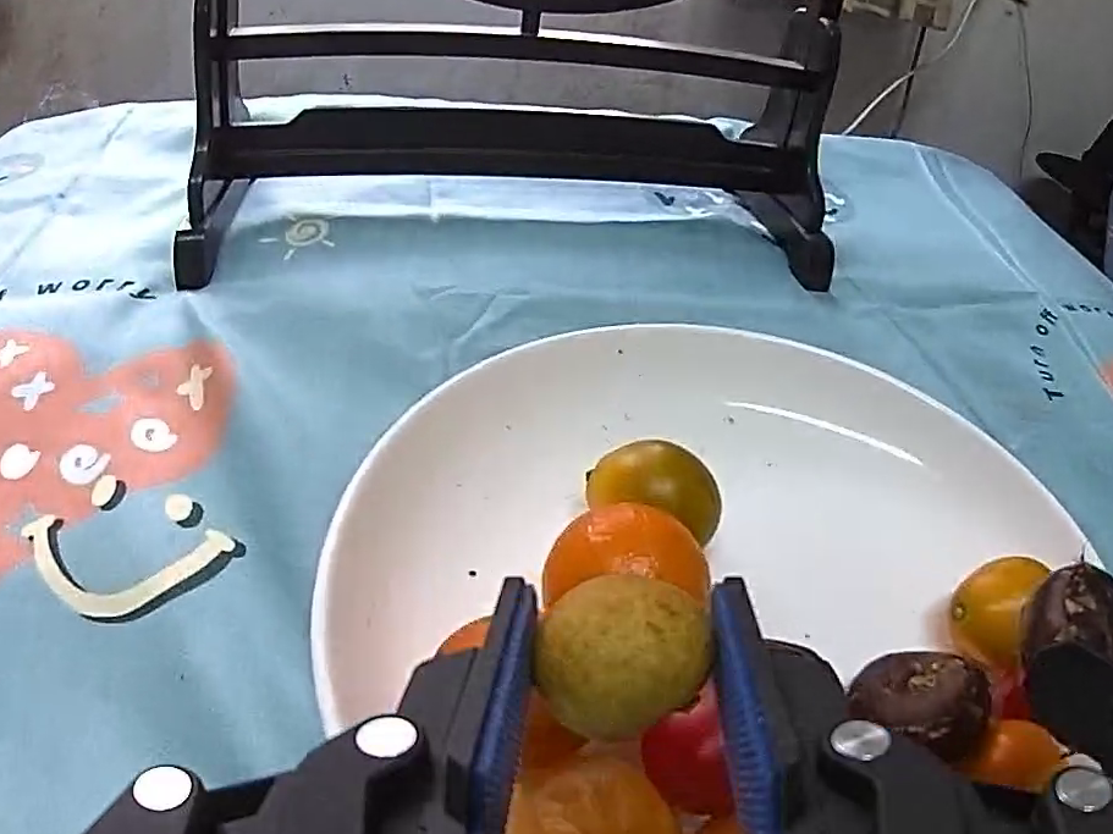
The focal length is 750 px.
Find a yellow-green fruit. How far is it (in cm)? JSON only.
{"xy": [622, 647], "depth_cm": 10.5}
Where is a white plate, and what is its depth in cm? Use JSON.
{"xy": [860, 493], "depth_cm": 27.8}
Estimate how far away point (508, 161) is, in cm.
40.5
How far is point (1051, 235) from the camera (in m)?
0.55
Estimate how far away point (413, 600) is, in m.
0.20
